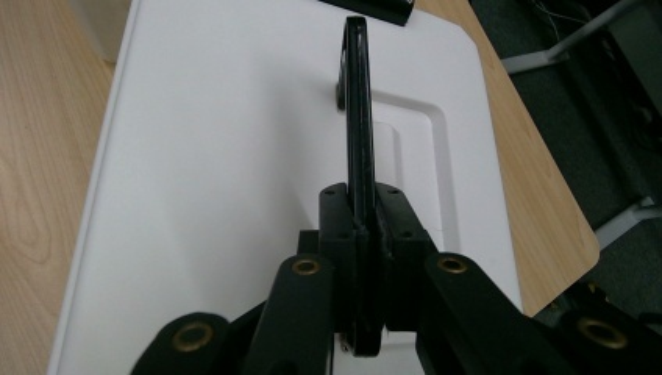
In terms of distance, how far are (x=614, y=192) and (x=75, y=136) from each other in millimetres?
1770

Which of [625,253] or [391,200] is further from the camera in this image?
[625,253]

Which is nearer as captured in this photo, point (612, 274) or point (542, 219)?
point (542, 219)

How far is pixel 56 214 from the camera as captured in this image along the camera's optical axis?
8.86 inches

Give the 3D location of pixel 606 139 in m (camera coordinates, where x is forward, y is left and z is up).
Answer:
(1.452, -1.191, 0.204)

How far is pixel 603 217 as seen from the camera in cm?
132.1

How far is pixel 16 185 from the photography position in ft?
0.728

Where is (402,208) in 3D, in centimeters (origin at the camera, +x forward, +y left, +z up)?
(9.0, -1.9, -0.6)

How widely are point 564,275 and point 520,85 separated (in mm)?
1216

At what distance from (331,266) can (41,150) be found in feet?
0.849

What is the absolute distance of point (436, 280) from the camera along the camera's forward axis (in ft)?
0.217

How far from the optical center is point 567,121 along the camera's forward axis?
1.391 meters

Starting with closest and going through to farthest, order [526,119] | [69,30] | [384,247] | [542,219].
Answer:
[384,247] < [69,30] < [542,219] < [526,119]

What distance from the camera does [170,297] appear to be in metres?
0.148

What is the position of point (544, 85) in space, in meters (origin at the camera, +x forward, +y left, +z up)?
(1.395, -0.884, 0.422)

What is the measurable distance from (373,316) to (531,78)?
1.595 meters

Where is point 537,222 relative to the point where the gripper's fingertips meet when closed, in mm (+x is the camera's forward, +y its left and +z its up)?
(252, -215, -32)

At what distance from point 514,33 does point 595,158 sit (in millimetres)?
619

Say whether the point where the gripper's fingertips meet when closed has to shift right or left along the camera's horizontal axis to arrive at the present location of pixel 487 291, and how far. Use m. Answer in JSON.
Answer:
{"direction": "right", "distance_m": 0.020}

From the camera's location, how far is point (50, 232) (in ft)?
0.727

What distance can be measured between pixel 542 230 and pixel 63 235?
0.430 m

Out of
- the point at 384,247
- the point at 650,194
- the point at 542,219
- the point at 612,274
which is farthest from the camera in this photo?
the point at 650,194

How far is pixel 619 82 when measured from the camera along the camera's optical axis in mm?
1593

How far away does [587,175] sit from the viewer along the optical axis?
134.8 cm

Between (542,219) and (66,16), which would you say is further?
(542,219)

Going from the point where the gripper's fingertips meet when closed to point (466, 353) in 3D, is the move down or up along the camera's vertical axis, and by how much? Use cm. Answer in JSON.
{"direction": "down", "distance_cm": 2.0}

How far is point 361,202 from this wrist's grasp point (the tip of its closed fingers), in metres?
0.018
